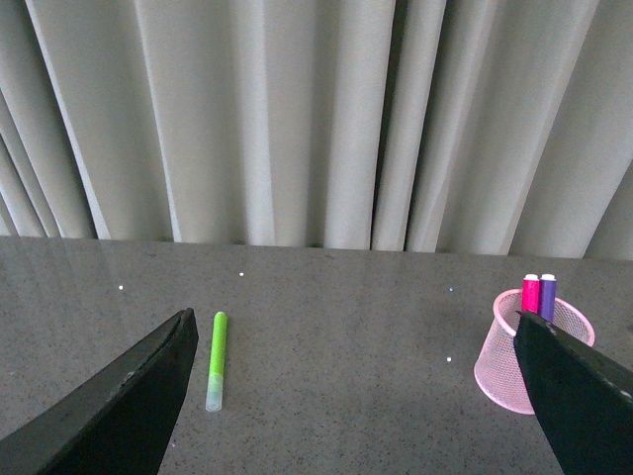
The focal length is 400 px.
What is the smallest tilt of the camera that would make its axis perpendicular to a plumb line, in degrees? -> around 30 deg
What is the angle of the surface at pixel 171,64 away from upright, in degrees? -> around 5 deg
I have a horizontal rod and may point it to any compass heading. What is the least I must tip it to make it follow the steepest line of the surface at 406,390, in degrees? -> around 0 deg
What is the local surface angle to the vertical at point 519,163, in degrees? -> around 4 deg
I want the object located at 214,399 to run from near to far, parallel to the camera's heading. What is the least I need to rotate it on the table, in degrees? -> around 9 deg
